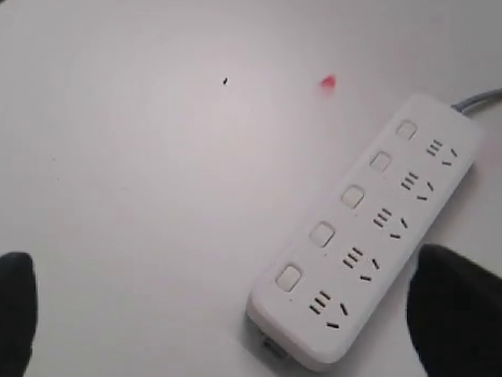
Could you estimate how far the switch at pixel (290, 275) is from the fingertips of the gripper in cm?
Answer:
24.2 centimetres
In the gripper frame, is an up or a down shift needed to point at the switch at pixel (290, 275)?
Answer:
down
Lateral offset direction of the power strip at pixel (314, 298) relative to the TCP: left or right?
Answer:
right
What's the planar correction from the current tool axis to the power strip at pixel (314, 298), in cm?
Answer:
right 6.1 centimetres / down 13.0 centimetres
